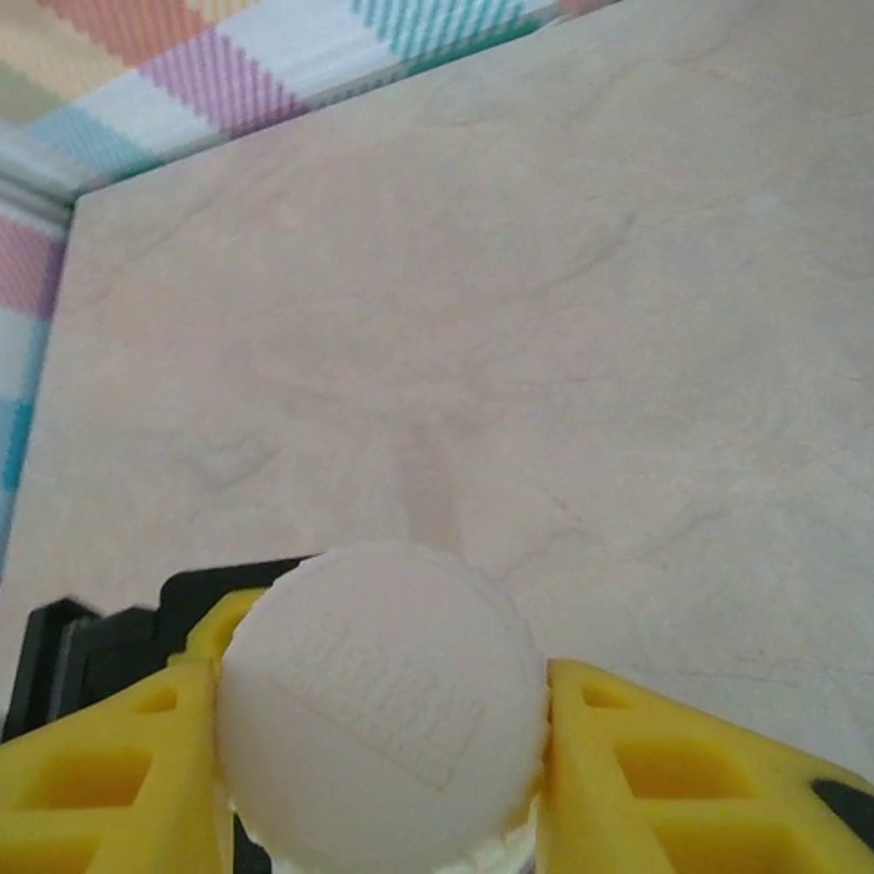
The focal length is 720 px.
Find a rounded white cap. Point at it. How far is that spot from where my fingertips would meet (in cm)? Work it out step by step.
Where the fingertips would meet: pixel (372, 709), depth: about 9.3 cm
Rounded white cap: pixel (383, 691), depth: about 8.2 cm
Forward = object depth - fingertip depth = 8.2 - 9.3 = -1.1 cm
Right of the fingertips: about 0.1 cm
Down from the fingertips: about -0.6 cm
Straight-line distance = sqrt(forward^2 + right^2 + down^2) = sqrt((-1.1)^2 + 0.1^2 + (-0.6)^2) = 1.3 cm
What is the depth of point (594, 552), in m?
0.314
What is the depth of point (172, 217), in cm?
57.7
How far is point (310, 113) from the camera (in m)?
0.493
